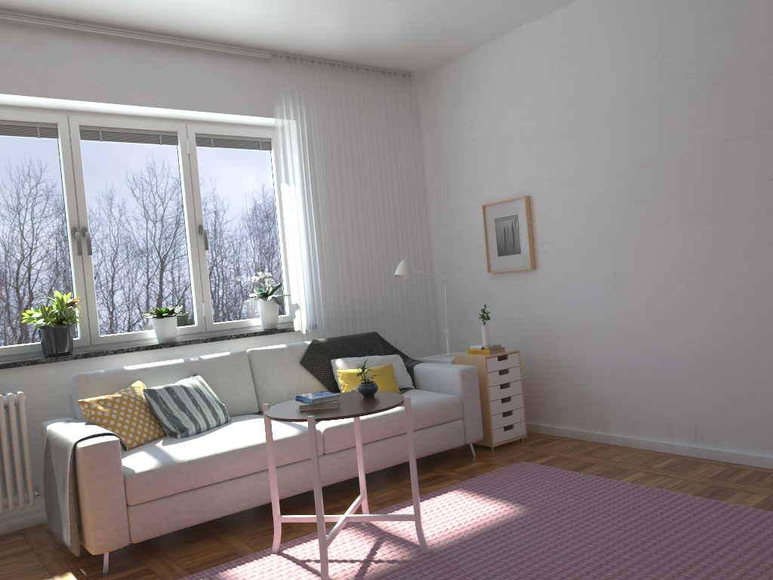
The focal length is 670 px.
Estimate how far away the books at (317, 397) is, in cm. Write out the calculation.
Edges: (295, 399), (339, 393)
True span: about 19.6 cm
Apparent span = sqrt((339 - 295)^2 + (399 - 393)^2) = 44 px
Depth = focal length * true span / apparent span = 670 * 19.6 / 44 = 298.5 cm
